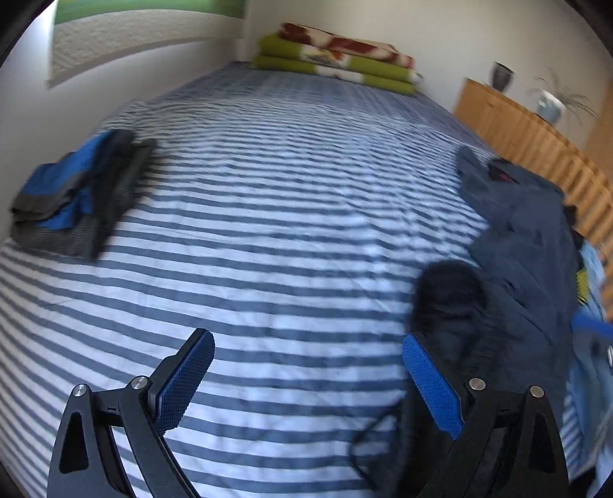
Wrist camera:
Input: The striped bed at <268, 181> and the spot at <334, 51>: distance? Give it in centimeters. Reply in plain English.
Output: Straight-line distance, the striped bed at <268, 181> to the spot at <334, 51>: 139 centimeters.
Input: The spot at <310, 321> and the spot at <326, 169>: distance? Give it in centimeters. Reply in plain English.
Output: Straight-line distance, the spot at <310, 321> to the spot at <326, 169>: 26 centimeters.
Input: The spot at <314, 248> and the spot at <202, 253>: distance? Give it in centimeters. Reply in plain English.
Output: Straight-line distance, the spot at <314, 248> to the spot at <202, 253>: 12 centimeters.
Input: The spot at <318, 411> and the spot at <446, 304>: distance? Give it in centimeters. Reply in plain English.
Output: Straight-line distance, the spot at <318, 411> to the spot at <446, 304>: 18 centimeters.
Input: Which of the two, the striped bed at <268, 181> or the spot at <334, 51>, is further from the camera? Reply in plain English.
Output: Between the striped bed at <268, 181> and the spot at <334, 51>, the one lying at greater depth is the spot at <334, 51>.
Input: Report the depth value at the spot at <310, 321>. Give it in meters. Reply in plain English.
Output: The spot at <310, 321> has a depth from the camera of 0.21 meters.
